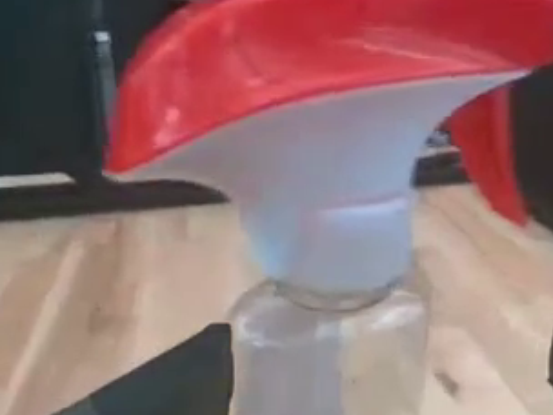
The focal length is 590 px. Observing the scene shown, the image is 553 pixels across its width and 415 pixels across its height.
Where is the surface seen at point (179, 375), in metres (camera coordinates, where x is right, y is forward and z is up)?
(-0.013, 0.081, -0.023)

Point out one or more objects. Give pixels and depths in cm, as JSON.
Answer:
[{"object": "bottle", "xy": [326, 241], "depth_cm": 12.4}]

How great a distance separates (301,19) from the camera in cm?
9.9

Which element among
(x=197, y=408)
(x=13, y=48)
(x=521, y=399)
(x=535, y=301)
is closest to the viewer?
(x=197, y=408)

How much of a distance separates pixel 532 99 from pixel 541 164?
0.667 ft

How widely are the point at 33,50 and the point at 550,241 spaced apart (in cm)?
117.9

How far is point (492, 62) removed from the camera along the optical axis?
0.361 feet

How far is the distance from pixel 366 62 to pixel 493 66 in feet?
0.09

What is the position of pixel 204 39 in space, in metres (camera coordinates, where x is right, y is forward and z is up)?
(-0.011, 0.100, 0.027)

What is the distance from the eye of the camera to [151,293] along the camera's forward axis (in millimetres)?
554

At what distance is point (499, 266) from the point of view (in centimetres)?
56.7

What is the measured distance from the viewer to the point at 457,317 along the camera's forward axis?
0.49 m

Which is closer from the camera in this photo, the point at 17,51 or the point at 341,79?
the point at 341,79

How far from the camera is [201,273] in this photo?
588 mm

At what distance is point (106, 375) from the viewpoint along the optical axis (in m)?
0.44

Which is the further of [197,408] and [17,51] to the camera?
[17,51]

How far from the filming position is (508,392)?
39.3cm
